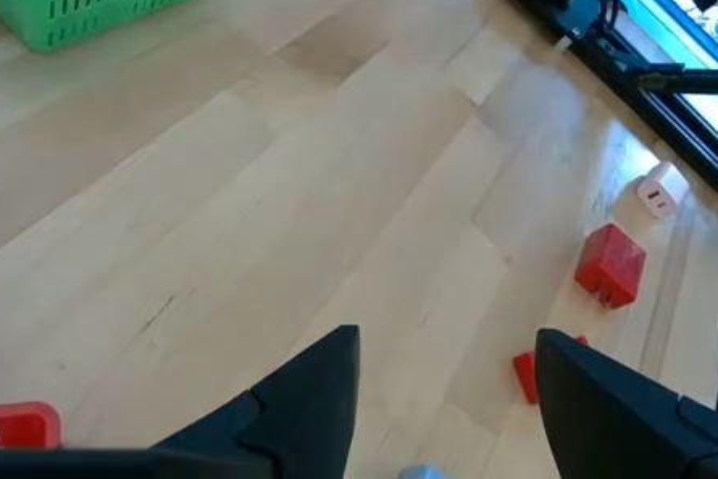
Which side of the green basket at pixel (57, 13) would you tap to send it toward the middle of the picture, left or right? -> left
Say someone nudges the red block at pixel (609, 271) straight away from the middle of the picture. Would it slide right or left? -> right
